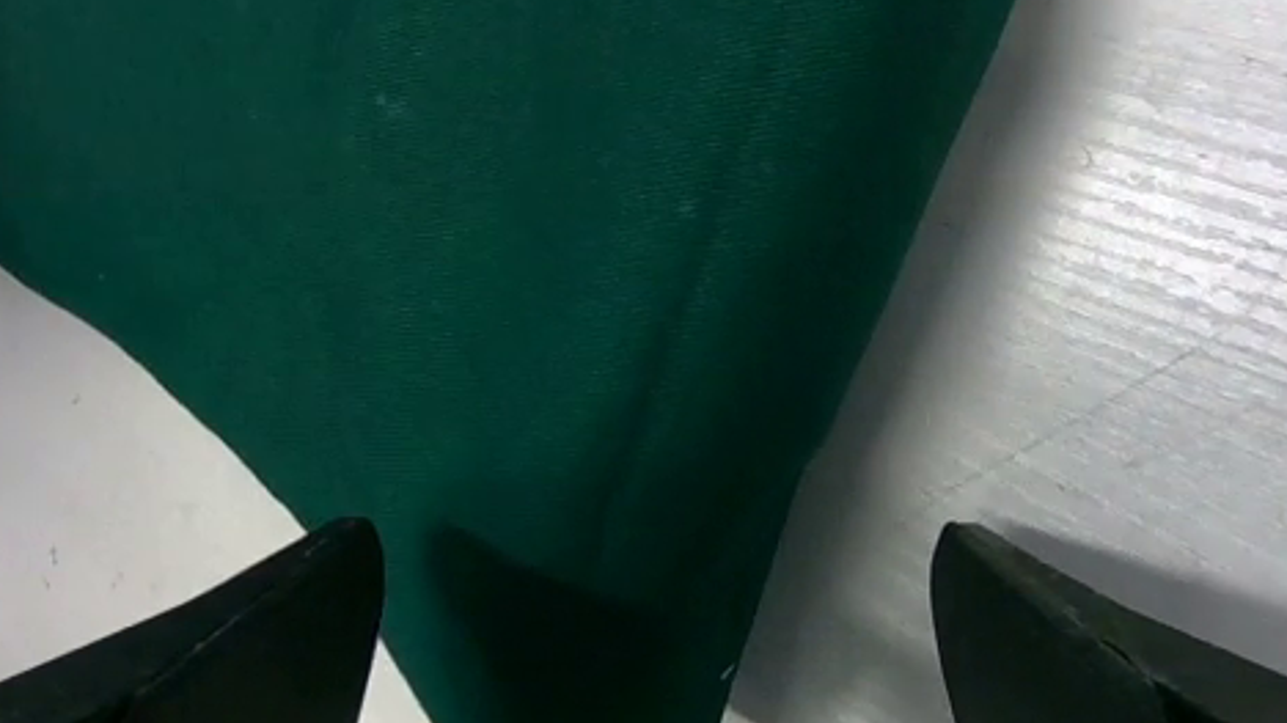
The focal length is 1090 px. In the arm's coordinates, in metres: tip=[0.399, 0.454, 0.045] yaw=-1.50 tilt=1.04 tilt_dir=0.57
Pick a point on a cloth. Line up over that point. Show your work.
Cloth: pixel (477, 100)
Spot straight below the gripper: (635, 528)
Error right in the image ≈ -0.025 m
Error up in the image ≈ 0.061 m
Image right, in the arm's axes = (cos(yaw), sin(yaw)) = (cos(-1.50), sin(-1.50)) = (0.071, -0.997)
Image up, in the arm's axes = (-sin(yaw), cos(yaw)) = (0.997, 0.071)
Move = error right * image right + error up * image up = -0.025 * (0.071, -0.997) + 0.061 * (0.997, 0.071) = (0.059, 0.029) m
New position = tip + move = (0.399, 0.454) + (0.059, 0.029) = (0.458, 0.483) m
Distance to move = sqrt(0.059^2 + 0.029^2) = 0.066 m
Already lined up (within 0.02 m)? 0.066 >= 0.02, so no
